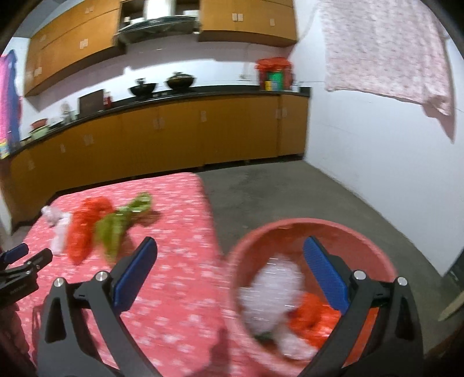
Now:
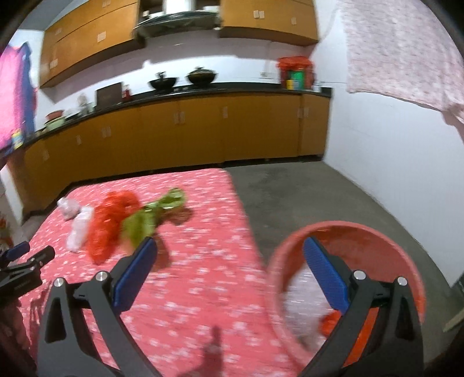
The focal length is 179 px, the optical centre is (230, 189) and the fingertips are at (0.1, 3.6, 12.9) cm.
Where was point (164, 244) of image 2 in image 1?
[133, 244]
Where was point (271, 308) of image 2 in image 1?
[225, 303]
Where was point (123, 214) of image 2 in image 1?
[97, 218]
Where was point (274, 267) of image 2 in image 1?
[231, 264]
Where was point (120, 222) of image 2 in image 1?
[93, 226]
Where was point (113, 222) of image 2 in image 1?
[89, 226]
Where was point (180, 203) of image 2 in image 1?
[148, 206]
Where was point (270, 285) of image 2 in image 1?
[225, 281]
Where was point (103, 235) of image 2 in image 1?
[81, 238]
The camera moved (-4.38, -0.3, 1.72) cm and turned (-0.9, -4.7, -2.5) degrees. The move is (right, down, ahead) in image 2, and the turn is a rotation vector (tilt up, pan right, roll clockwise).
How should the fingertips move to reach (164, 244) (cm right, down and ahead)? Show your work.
Match in image 1: (133, 244)
Lens distortion: too large to triangulate
Estimated depth ≈ 26.3 cm
Right of the camera ≈ -10.6 cm
Down from the camera ≈ 8.8 cm
From the fingertips = (right, down, depth) − fingertips = (-10.6, 8.8, 26.3) − (0.1, 3.6, 12.9) = (-10.7, 5.2, 13.4) cm
Between the fingers? no
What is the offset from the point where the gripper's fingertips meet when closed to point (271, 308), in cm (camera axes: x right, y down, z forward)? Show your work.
Match in image 1: (225, 303)
Lens distortion: too large to triangulate
Estimated depth ≈ 16.0 cm
Right of the camera ≈ 4.5 cm
Down from the camera ≈ 13.1 cm
From the fingertips = (right, down, depth) − fingertips = (4.5, 13.1, 16.0) − (0.1, 3.6, 12.9) = (4.4, 9.5, 3.1) cm
Between the fingers? no
